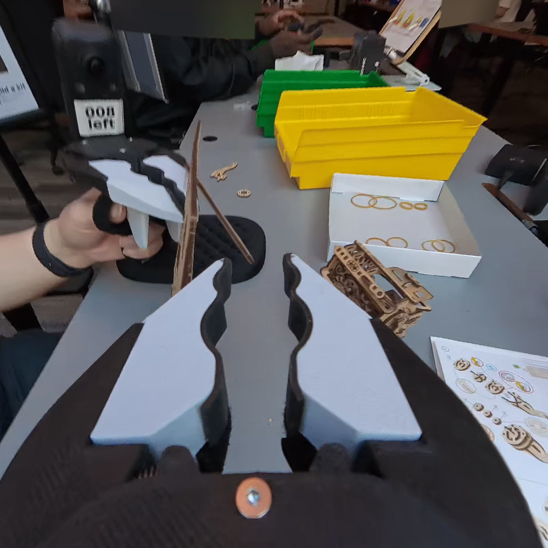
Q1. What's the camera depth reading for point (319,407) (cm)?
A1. 6.8

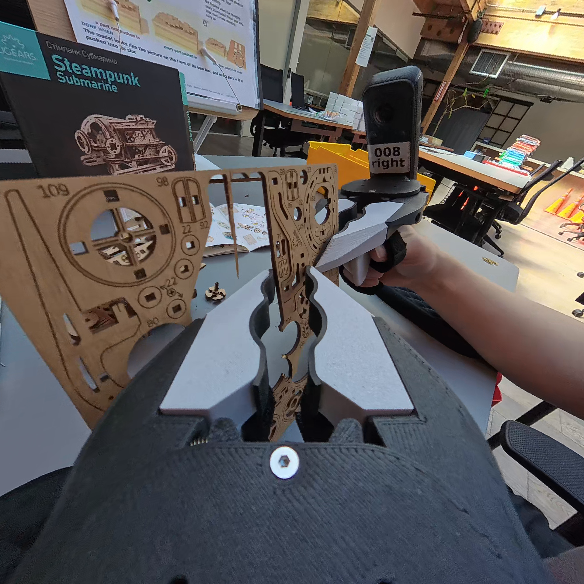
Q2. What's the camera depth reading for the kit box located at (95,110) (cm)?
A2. 30.2

